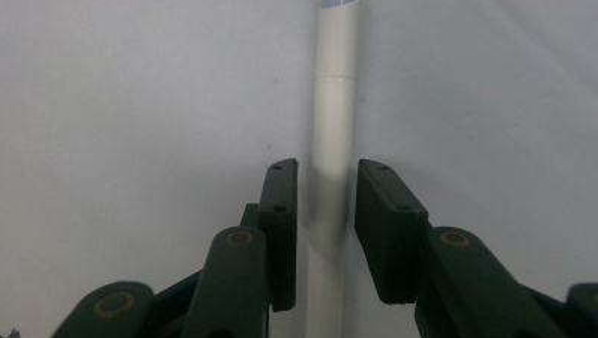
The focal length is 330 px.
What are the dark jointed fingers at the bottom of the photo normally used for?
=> Gripping and picking things up
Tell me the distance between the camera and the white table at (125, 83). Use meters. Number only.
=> 0.109
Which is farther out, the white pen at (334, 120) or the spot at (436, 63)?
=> spot at (436, 63)
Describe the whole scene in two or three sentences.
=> A slim white stick-like object, which looks like a pen or marker, runs up the middle of the view and has a bit of blue at its top end. The two dark fingers of a gripper reach in from the bottom, one on each side of it. The background is a plain, pale grey-white surface with a few small specks.
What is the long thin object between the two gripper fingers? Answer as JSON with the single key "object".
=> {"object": "white stick-like object, probably a pen or marker"}
